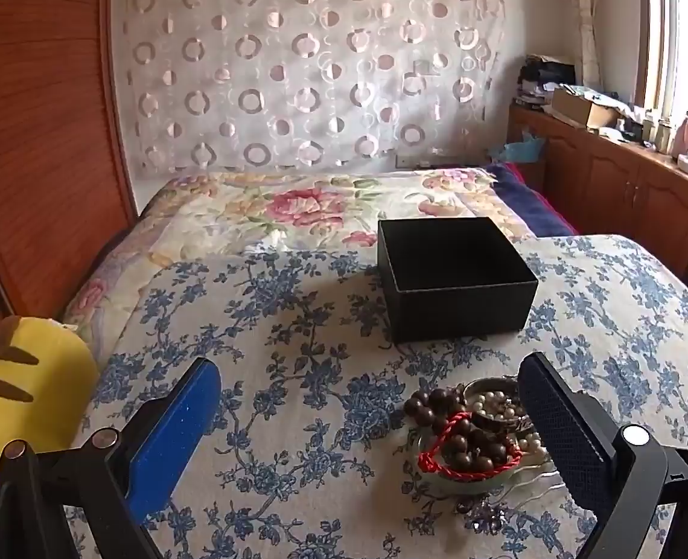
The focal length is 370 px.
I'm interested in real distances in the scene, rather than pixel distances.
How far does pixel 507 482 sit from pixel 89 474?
0.24m

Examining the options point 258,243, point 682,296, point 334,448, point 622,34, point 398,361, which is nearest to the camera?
point 334,448

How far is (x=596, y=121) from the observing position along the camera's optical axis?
139.0 cm

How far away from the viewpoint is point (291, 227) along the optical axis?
1.14m

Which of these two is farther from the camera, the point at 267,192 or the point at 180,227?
the point at 267,192

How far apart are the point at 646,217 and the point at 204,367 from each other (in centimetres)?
166.8

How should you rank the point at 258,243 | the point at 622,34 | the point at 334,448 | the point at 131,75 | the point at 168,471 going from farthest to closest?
the point at 131,75
the point at 622,34
the point at 258,243
the point at 334,448
the point at 168,471

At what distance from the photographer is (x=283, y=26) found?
167.7cm

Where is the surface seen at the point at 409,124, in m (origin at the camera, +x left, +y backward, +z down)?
(-0.386, -2.064, -0.929)

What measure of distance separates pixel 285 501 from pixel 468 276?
0.969 feet

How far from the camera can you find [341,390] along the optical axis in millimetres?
281

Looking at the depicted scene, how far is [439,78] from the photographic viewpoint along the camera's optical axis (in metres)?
1.90

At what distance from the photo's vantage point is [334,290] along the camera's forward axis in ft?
1.27

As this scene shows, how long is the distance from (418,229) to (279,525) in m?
0.31

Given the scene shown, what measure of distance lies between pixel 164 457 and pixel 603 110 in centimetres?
202.4

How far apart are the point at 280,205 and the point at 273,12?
125.1 cm

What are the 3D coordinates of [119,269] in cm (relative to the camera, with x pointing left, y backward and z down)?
(56.1, -80.7, -1.6)

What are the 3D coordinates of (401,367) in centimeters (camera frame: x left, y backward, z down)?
(-4.6, -29.9, 7.3)

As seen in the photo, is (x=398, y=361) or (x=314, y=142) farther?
(x=314, y=142)

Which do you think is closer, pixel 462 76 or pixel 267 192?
pixel 267 192

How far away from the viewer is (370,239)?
103.2cm

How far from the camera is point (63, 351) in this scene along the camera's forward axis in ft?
1.49

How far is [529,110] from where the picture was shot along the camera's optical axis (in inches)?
72.81
